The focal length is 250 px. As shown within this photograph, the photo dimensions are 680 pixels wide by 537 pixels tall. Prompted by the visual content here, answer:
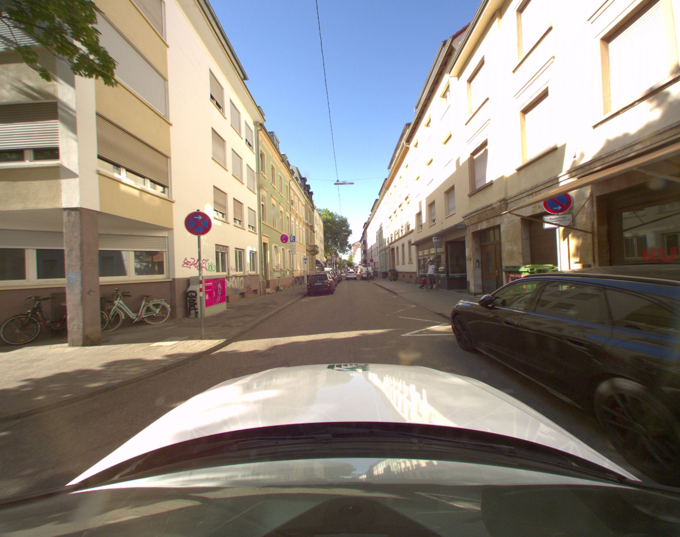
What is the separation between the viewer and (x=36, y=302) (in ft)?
21.7

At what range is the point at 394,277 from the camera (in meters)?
28.7

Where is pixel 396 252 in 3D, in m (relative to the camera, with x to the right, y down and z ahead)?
(6.00, -1.65, 29.34)

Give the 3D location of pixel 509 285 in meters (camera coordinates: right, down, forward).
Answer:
(2.30, 0.25, 3.56)

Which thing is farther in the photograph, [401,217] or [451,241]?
[401,217]

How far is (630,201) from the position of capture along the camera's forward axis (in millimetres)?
5323

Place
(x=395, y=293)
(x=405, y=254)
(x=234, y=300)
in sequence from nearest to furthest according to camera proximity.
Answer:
(x=234, y=300), (x=395, y=293), (x=405, y=254)

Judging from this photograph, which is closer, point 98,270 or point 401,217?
point 98,270

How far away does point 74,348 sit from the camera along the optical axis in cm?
554

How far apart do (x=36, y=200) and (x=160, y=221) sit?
2629 mm

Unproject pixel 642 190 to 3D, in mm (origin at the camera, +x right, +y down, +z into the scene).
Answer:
(6004, -1523, 5139)

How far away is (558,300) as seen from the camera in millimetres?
2723

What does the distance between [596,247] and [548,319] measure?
4.96m

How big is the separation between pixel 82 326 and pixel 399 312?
8454 millimetres

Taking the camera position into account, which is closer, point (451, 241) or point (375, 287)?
point (451, 241)

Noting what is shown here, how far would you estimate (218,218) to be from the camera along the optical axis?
12050mm

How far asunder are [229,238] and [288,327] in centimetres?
754

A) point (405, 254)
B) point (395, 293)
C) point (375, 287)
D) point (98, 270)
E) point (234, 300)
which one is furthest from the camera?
point (405, 254)

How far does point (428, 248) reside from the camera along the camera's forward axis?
712 inches

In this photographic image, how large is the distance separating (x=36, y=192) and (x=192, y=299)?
4.55m

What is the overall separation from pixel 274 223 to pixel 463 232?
1500 cm

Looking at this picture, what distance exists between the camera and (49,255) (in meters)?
6.94

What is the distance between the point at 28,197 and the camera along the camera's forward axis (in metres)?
5.72
